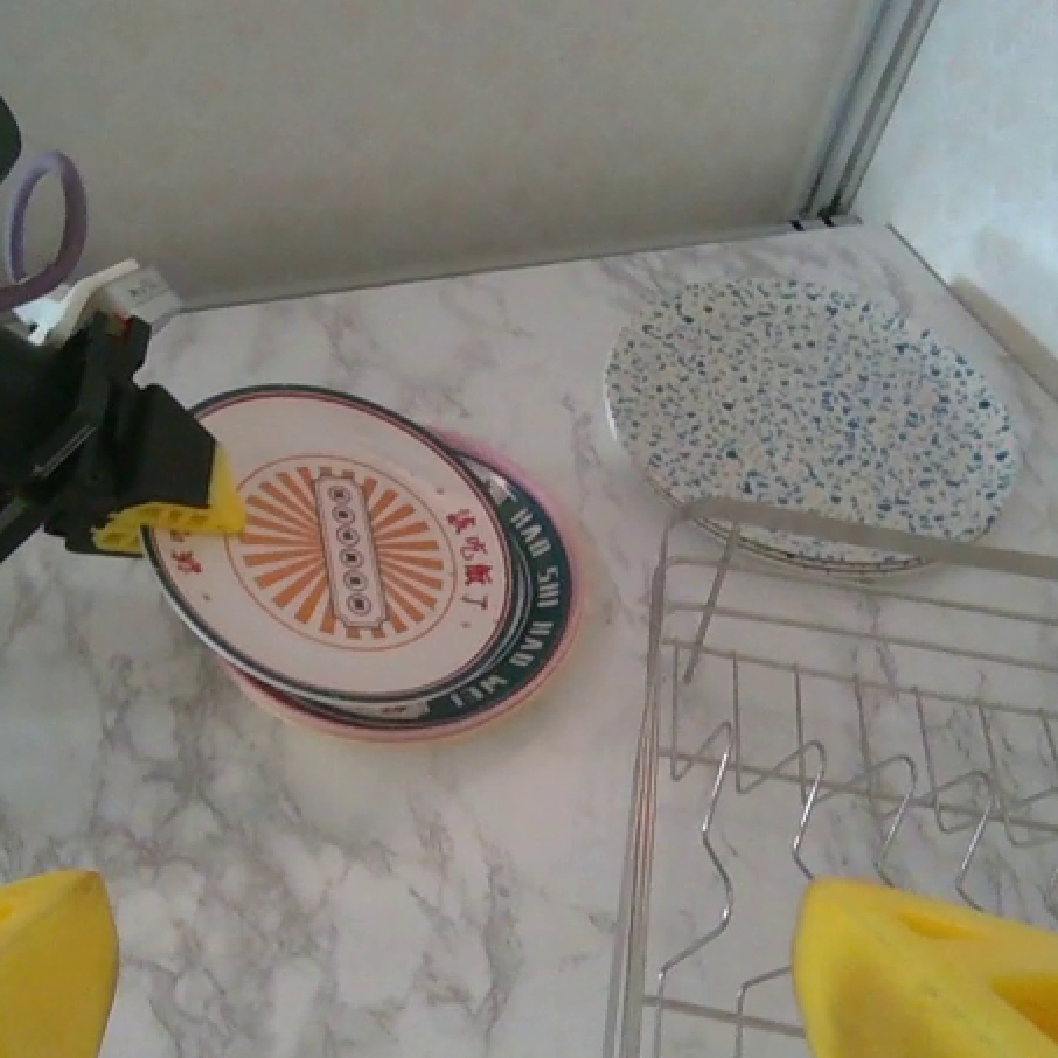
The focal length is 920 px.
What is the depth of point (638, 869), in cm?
40.9
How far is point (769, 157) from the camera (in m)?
0.766
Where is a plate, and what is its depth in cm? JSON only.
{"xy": [790, 395], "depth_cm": 58.7}
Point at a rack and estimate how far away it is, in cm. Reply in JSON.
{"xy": [972, 729], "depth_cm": 46.3}
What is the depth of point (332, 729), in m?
0.405
